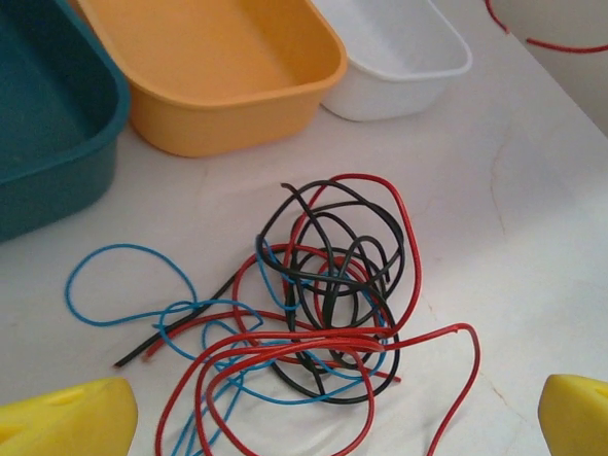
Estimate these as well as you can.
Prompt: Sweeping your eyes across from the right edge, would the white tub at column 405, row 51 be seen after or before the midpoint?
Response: before

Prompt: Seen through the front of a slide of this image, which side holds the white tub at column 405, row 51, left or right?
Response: right

